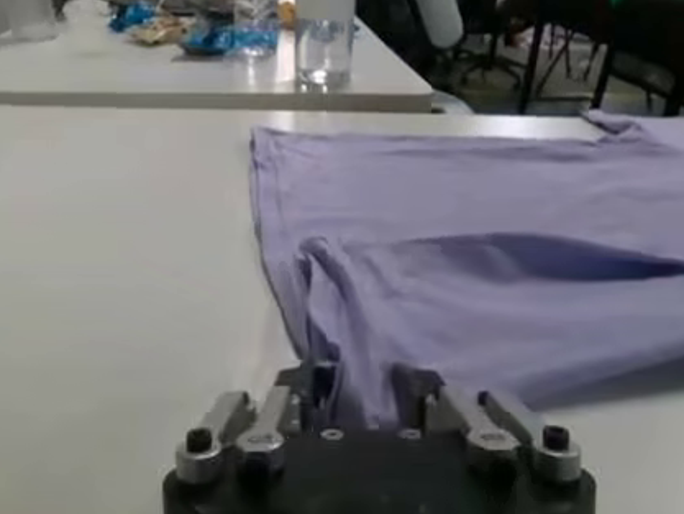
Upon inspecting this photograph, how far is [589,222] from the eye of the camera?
0.360m

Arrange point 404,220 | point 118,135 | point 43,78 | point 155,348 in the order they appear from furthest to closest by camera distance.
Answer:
point 43,78, point 118,135, point 404,220, point 155,348

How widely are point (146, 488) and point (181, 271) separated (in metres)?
0.135

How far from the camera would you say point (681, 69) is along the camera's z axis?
6.168 feet

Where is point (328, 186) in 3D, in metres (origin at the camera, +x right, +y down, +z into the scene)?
(-0.009, -0.050, 0.384)

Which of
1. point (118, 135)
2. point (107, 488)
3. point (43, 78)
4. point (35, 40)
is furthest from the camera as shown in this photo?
point (35, 40)

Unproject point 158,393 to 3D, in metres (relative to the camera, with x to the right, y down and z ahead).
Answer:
(-0.079, 0.058, 0.229)

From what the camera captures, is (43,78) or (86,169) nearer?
(86,169)

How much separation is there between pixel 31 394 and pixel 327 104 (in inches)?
17.57

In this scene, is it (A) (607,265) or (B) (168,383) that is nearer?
(B) (168,383)

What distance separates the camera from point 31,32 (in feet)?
2.500

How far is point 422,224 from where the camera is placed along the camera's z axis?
348 millimetres

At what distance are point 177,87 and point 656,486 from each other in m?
0.557

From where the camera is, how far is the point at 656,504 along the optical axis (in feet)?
0.633

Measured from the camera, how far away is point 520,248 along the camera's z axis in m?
0.303

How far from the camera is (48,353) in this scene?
0.801 ft

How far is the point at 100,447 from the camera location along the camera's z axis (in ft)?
0.673

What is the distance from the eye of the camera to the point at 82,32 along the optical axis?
2.673 feet

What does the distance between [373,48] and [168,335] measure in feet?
2.100

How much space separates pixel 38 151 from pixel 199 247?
20.7cm

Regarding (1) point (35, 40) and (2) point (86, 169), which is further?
(1) point (35, 40)

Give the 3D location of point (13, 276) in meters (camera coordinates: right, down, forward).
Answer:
(-0.181, 0.011, 0.291)
